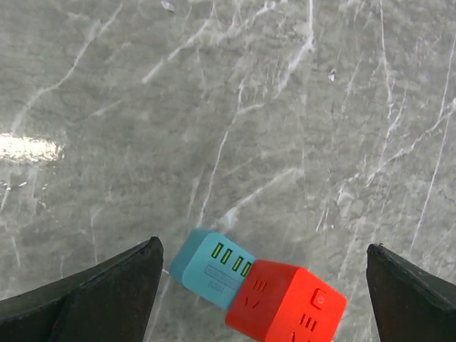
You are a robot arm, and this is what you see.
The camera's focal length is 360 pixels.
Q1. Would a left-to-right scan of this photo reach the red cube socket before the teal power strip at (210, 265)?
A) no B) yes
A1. A) no

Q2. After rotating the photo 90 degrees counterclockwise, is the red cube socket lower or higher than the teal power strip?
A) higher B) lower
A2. A) higher

